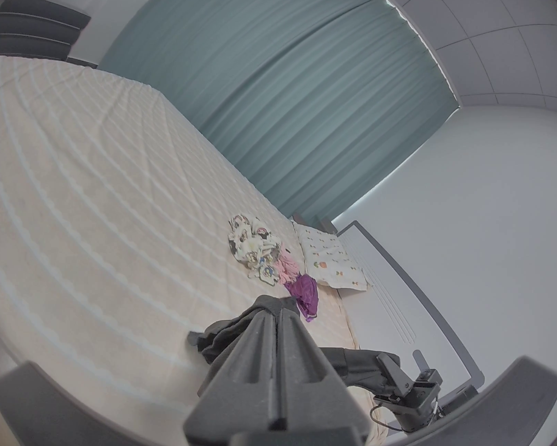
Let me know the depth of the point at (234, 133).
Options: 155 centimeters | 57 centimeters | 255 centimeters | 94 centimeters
155 centimeters
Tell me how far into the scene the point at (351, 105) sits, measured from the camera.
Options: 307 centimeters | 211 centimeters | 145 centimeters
145 centimeters
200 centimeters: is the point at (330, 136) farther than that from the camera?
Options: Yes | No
No
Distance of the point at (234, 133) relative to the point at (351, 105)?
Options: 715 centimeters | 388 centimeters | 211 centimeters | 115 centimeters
115 centimeters
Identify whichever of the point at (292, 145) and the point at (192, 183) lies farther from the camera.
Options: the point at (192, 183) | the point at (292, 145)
the point at (292, 145)
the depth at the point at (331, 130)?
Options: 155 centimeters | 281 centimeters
155 centimeters
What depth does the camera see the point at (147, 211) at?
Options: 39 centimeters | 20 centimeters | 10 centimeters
39 centimeters
